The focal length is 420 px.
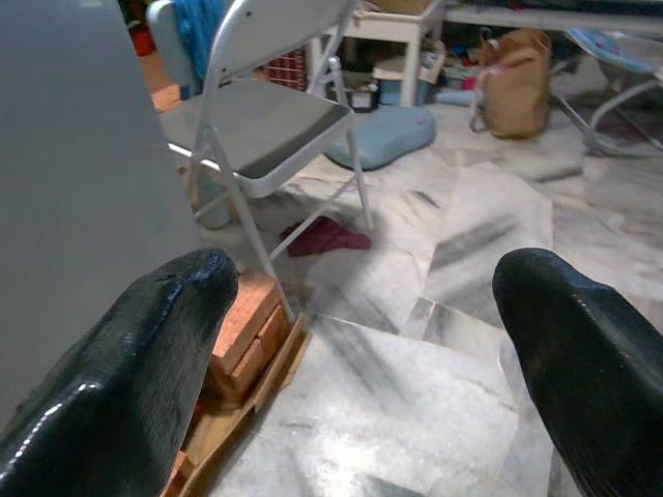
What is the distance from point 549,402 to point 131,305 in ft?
0.259

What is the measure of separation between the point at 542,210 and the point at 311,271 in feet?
2.391

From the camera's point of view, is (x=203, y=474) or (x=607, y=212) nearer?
(x=203, y=474)

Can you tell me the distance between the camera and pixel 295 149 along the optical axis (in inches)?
32.81

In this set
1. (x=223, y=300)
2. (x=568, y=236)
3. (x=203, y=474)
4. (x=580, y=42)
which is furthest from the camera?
(x=580, y=42)

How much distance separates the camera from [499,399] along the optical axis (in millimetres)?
837

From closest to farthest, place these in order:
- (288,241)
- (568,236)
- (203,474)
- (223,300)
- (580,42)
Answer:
(223,300)
(203,474)
(288,241)
(568,236)
(580,42)

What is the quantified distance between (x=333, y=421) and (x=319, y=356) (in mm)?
146

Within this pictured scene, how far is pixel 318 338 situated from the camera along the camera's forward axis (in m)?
0.955

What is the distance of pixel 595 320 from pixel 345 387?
848 millimetres

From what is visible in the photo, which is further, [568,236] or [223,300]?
[568,236]

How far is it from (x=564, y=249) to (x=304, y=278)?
0.712 metres

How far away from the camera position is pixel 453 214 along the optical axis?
4.143 ft

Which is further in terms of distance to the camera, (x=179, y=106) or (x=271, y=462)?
(x=179, y=106)

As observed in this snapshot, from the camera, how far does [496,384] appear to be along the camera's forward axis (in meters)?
0.859

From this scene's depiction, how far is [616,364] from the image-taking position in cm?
6.3

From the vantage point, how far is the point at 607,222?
3.990 feet

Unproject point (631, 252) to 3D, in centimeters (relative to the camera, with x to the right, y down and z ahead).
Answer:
(80.5, 2.4, 112.4)

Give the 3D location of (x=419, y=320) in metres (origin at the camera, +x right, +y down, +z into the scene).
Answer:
(0.203, 0.180, 0.979)

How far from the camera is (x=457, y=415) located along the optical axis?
81.6 centimetres

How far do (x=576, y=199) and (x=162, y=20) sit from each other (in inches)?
48.70

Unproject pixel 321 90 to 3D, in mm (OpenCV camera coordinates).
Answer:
(-25, -380, 1045)

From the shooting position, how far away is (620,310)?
69 millimetres
